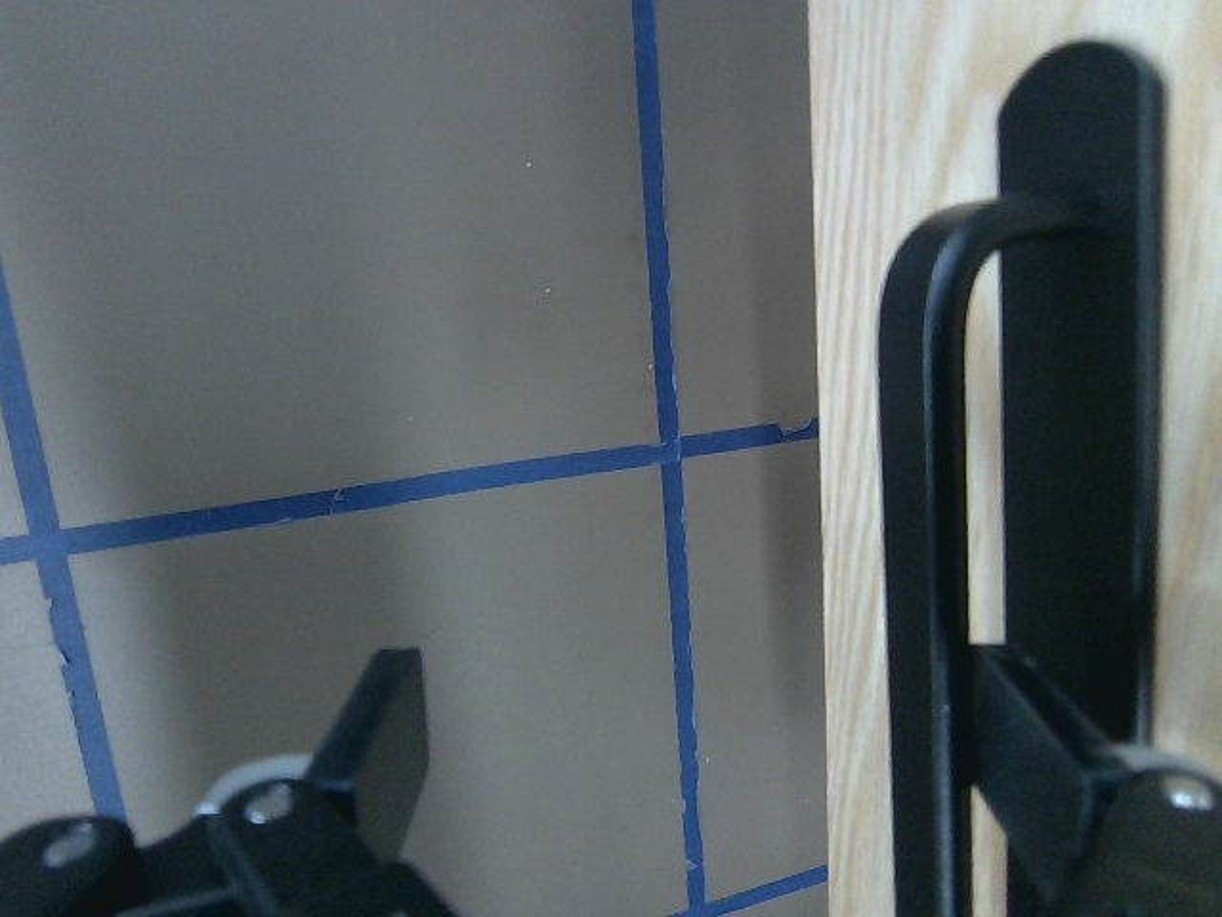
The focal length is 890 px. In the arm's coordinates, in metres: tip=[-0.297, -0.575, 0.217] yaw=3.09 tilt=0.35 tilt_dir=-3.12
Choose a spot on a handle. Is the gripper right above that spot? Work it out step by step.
Handle: pixel (917, 574)
Spot straight below the gripper: (481, 461)
Error right in the image: about 0.027 m
Error up in the image: about 0.022 m (measured parallel to the ground, though from here the point appears below the landing spot)
Image right, in the arm's axes = (cos(yaw), sin(yaw)) = (cos(3.09), sin(3.09)) = (-0.999, 0.052)
Image up, in the arm's axes = (-sin(yaw), cos(yaw)) = (-0.052, -0.999)
Move = error right * image right + error up * image up = 0.027 * (-0.999, 0.052) + 0.022 * (-0.052, -0.999) = (-0.028, -0.021) m
Goal = tip + move = (-0.297, -0.575) + (-0.028, -0.021) = (-0.325, -0.596) m
Distance to move = sqrt((-0.028)^2 + (-0.021)^2) = 0.035 m
Lined up (within 0.02 m)? 0.035 >= 0.02, so no
